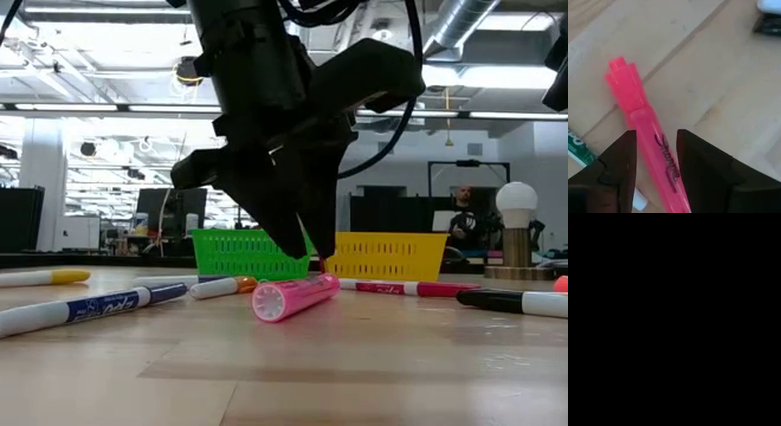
The distance between the lens and the spot at pixel (728, 60) is 6.0 inches.
The distance between the lens and the pink highlighter @ (640, 110) is 4.8 inches.
The distance between the lens and the spot at pixel (629, 182) is 3.0 inches.
The distance between the lens and the spot at pixel (585, 172) is 2.4 inches.
The distance between the lens and the spot at pixel (750, 19) is 6.1 inches.
The distance between the lens and the spot at pixel (660, 6) is 5.3 inches.
Depth comparison of the spot at pixel (774, 110) and the spot at pixel (652, 34): the farther is the spot at pixel (774, 110).
The distance from the pink highlighter @ (640, 110) to the spot at pixel (728, 60) is 2.7 inches.
